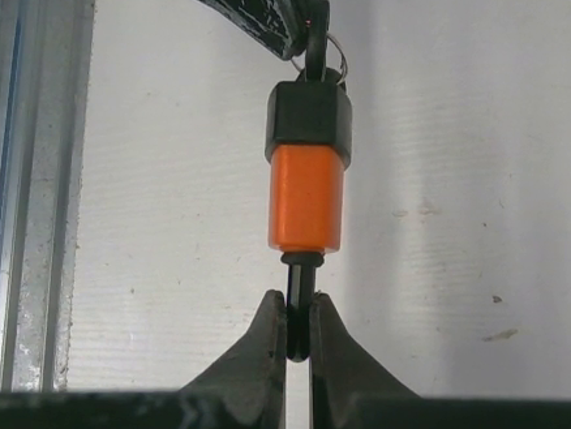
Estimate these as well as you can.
Query: Tell me by how much the spot at (x=30, y=101) is farther from the camera than the spot at (x=394, y=350). (in cm)
Result: Approx. 10.7 cm.
Query: Tell me by how much the spot at (x=38, y=270) is farther from the camera than the spot at (x=399, y=118). (in cm)
Result: Approx. 5.3 cm.
Query: Tell me by how much the spot at (x=28, y=322) is farther from the camera than the spot at (x=279, y=55). (in cm)
Result: Approx. 14.6 cm.
Query: Range to the spot at (x=162, y=124), in cm?
Result: Approx. 30.3 cm.
Query: Measure the spot at (x=38, y=270) to the spot at (x=394, y=350), straight line. (in cm)
Result: Approx. 21.8 cm.
